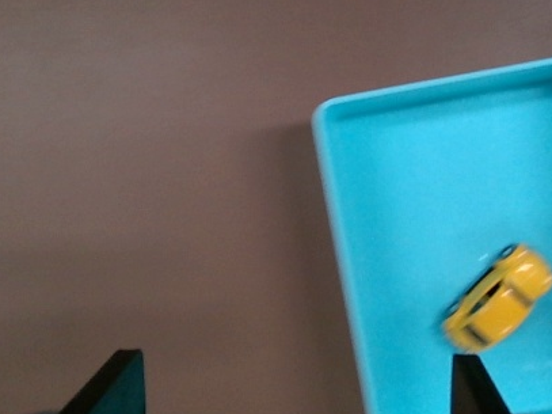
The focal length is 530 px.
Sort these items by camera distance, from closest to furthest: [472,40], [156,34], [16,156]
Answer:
1. [472,40]
2. [156,34]
3. [16,156]

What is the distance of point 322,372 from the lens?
0.494 meters

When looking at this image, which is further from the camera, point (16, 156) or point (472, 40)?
point (16, 156)

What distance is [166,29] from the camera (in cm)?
46.4

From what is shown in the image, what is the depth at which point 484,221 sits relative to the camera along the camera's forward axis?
454 millimetres

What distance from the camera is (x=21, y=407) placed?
532mm

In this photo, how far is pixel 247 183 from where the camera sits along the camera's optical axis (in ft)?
1.561

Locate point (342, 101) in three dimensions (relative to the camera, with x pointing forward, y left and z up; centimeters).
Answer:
(35.4, -4.6, 7.3)

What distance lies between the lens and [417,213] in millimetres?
460

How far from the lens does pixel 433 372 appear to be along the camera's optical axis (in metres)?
0.479

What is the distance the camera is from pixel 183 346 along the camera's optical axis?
0.505 m

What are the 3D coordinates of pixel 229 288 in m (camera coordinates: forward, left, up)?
(0.492, 0.041, -0.074)

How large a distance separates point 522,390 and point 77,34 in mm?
515

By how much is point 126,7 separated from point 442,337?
0.408m

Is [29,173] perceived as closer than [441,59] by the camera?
No

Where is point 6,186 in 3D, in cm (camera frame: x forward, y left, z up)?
(50.1, 24.2, 1.9)

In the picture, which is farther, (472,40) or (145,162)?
(145,162)

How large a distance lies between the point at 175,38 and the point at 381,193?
0.227 m

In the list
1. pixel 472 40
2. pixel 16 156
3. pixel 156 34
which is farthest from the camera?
pixel 16 156

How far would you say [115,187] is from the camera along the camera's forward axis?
1.608ft

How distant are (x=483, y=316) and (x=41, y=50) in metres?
0.444

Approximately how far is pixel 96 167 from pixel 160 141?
6.3cm

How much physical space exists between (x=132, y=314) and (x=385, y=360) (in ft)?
0.776
